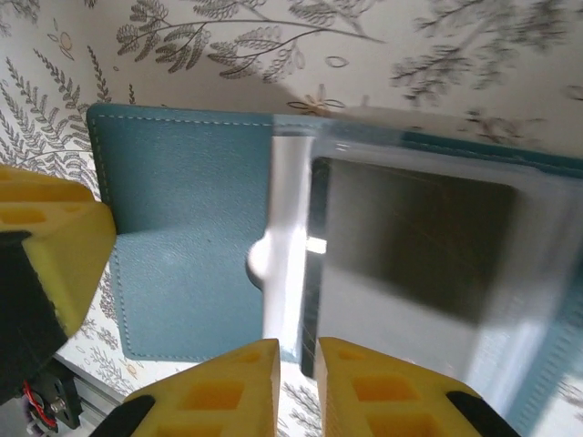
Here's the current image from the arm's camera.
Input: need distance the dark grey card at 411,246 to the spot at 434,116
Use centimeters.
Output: 3.7
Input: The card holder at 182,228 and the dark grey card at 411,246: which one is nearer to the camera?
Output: dark grey card
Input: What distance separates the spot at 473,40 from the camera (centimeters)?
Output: 8.8
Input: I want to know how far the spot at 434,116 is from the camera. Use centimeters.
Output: 9.8
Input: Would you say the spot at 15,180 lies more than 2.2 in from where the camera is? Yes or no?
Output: yes
